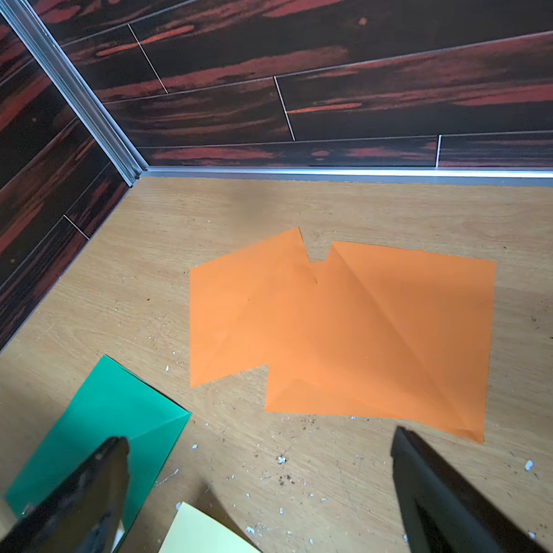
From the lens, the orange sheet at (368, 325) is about 0.359 m away.
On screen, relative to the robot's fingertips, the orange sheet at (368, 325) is higher.
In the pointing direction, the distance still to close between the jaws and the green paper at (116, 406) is 0.235 m.
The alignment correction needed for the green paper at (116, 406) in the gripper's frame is 0.187 m to the left and 0.248 m down.
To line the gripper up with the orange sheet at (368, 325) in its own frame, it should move 0.132 m to the right and 0.122 m down.
